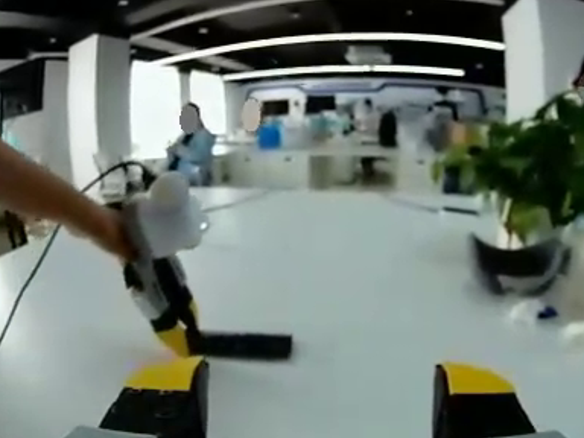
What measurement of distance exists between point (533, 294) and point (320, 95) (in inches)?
169.52

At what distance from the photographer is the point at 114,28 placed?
123.63 inches

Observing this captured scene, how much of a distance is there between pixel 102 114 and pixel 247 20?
219.4 centimetres

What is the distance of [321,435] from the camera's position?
23.7 cm

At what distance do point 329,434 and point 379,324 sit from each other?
185 millimetres

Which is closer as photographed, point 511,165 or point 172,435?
point 172,435

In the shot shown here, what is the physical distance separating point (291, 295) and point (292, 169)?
2403 mm

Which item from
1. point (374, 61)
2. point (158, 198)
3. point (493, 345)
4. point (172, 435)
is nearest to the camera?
point (172, 435)

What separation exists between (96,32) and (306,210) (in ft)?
13.507

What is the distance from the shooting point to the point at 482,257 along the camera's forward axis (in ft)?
1.386

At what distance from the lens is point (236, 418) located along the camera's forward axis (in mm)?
260

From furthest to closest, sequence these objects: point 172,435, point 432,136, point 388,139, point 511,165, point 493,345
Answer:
point 388,139 > point 432,136 > point 511,165 > point 493,345 > point 172,435

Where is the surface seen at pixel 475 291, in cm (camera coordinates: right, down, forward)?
(28.9, 11.8, 44.4)

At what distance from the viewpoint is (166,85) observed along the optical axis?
4335mm

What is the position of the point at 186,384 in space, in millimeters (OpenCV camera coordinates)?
(-35, 54, 91)

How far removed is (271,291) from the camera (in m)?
0.499

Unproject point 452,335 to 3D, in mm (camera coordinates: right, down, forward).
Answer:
(200, 150, 352)

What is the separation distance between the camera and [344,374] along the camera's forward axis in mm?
313

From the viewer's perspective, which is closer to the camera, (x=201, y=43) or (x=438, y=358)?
(x=438, y=358)

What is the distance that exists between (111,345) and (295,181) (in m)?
2.555

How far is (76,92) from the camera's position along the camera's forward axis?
331.1cm

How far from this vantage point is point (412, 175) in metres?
2.630

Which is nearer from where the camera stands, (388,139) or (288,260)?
(288,260)
